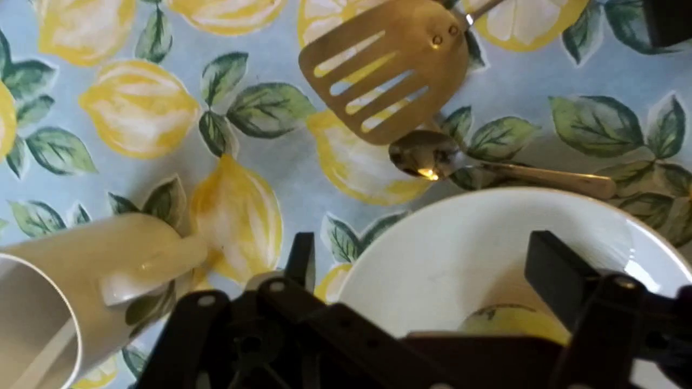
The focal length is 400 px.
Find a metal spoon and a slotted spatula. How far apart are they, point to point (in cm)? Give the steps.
Metal spoon: at (432, 153), depth ≈ 22.1 cm
Slotted spatula: at (389, 71), depth ≈ 21.6 cm
Offset in the image plane ≈ 5.1 cm
Depth offset = 22.1 − 21.6 = 0.5 cm
Total distance = √(offset in the image plane² + depth offset²) = √(5.1² + 0.5²) = 5.1 cm
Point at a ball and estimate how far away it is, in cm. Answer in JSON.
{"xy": [517, 319], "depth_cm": 20.4}
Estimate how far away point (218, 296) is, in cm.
11.0
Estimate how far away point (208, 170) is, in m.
0.263
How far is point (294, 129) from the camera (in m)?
0.250
